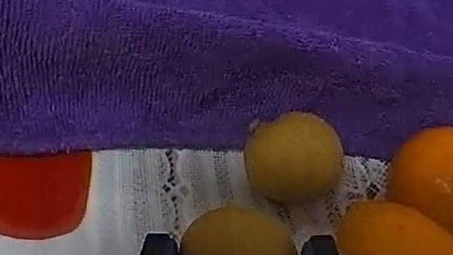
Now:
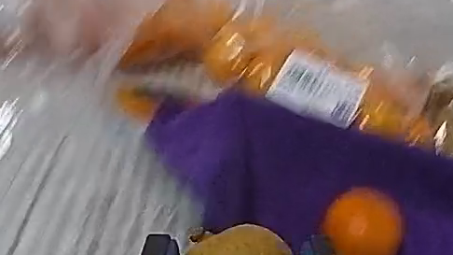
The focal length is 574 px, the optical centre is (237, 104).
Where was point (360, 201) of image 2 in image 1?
out of view
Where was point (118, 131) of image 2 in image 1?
out of view
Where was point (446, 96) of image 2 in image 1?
out of view
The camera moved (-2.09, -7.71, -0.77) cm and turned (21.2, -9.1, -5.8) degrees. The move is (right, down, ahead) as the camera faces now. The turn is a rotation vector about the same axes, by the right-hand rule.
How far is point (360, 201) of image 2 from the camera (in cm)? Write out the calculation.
Match in image 1: out of view, so can't triangulate
Estimated depth ≈ 26.5 cm
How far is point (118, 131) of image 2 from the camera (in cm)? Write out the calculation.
Match in image 1: out of view, so can't triangulate
Estimated depth ≈ 30.8 cm
